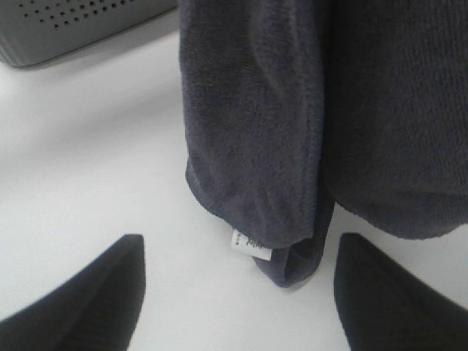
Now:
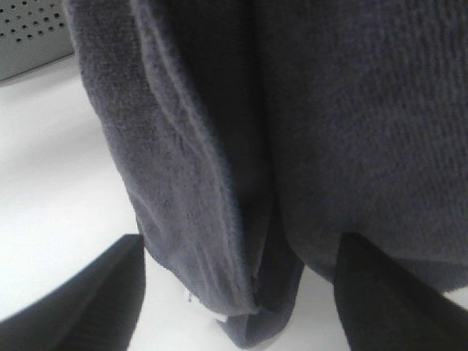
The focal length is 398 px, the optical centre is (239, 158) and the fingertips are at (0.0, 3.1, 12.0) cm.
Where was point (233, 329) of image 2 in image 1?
[273, 269]
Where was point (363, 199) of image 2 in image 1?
[409, 135]
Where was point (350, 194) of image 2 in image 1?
[399, 131]
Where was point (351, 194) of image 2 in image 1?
[399, 131]
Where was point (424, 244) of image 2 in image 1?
[453, 176]
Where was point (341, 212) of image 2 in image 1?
[388, 148]
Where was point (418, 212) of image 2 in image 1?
[452, 147]
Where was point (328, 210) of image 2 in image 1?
[377, 148]
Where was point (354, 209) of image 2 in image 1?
[400, 145]
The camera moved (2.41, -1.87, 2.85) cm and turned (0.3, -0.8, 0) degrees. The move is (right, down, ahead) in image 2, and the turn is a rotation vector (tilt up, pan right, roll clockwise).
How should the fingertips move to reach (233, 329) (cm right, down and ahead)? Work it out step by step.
In image 1: (273, 269)
Lens distortion: small
Corrected for the turn = (273, 269) rotated by (-0.3, 0.8, 0) degrees = (279, 271)
Parallax in y = 271 - 329 = -58 px
Pixels from centre = 271 - 158 = 113 px
Depth = (focal length × move down - pixels from centre × move ahead) / parallax = (398 × (-1.87) - 113 × 2.85) / (-58) = (-744.26 - 322.05) / (-58) = -1066.31 / (-58) = 18.4 cm
Right of the camera = (x - centre x) × depth / focal length = (233 - 239) × 18.4 / 398 = -0.3 cm
Down from the camera = (y - centre y) × depth / focal length = (329 - 158) × 18.4 / 398 = 7.9 cm
From the fingertips = (right, down, depth) - fingertips = (-0.3, 7.9, 18.4) - (0.0, 3.1, 12.0) = (-0.3, 4.8, 6.4) cm
Between the fingers? no
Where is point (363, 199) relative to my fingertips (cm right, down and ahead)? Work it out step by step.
In image 1: (409, 135)
Lens distortion: small
Corrected for the turn = (409, 135) rotated by (-0.3, 0.8, 0) degrees = (416, 137)
Parallax in y = 137 - 199 = -62 px
Pixels from centre = 137 - 158 = -21 px
Depth = (focal length × move down - pixels from centre × move ahead) / parallax = (398 × (-1.87) - (-21) × 2.85) / (-62) = (-744.26 - (-59.85)) / (-62) = -684.41 / (-62) = 11.0 cm
Right of the camera = (x - centre x) × depth / focal length = (363 - 239) × 11.0 / 398 = 3.4 cm
Down from the camera = (y - centre y) × depth / focal length = (199 - 158) × 11.0 / 398 = 1.1 cm
From the fingertips = (right, down, depth) - fingertips = (3.4, 1.1, 11.0) - (0.0, 3.1, 12.0) = (3.4, -2.0, -1.0) cm
Between the fingers? no
